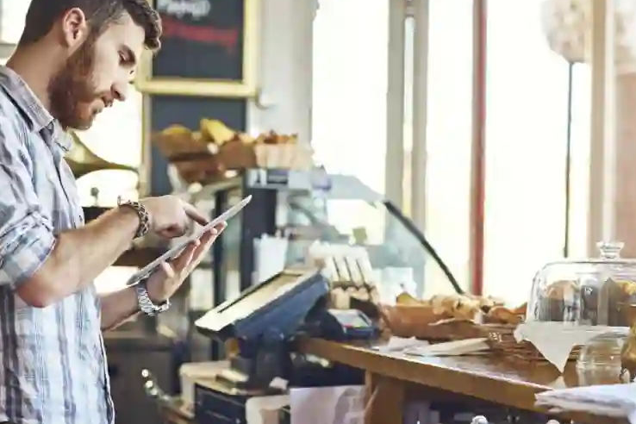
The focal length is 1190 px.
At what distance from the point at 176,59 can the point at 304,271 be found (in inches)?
90.1

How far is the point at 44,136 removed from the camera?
76.0 inches

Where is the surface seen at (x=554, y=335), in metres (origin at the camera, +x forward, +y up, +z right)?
(2.11, -0.22, 0.42)

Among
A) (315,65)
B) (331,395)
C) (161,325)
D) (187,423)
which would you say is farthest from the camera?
(315,65)

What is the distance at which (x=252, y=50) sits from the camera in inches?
207

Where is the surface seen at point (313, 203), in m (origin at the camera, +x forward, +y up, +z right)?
(4.19, 0.03, -0.02)

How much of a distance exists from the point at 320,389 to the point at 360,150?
2.99 m

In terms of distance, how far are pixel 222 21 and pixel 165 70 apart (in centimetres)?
34

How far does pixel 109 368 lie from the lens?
13.8ft

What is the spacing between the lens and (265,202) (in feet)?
13.1

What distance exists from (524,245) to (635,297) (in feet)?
10.5

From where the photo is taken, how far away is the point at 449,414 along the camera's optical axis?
2.63 metres

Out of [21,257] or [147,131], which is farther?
[147,131]

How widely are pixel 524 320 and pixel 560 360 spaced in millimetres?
400

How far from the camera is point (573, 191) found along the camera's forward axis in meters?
5.03

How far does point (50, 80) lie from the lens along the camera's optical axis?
1.94 meters

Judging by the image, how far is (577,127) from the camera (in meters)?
5.01

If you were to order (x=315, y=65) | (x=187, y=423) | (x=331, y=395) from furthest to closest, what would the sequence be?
(x=315, y=65) → (x=187, y=423) → (x=331, y=395)

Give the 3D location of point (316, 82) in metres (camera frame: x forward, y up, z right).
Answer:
(5.52, 0.60, -0.01)

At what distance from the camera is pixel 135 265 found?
470 centimetres

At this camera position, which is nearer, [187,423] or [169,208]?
[169,208]

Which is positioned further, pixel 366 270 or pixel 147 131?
pixel 147 131

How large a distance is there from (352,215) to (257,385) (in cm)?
203
